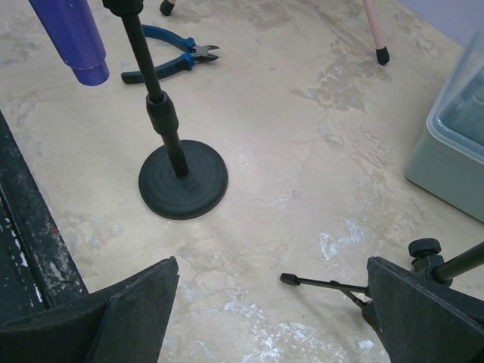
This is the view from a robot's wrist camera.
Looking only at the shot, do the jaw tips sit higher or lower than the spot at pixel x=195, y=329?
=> higher
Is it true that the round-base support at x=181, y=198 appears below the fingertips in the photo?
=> no
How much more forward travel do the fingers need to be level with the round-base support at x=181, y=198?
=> roughly 7.8 in
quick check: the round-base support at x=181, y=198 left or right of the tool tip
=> left
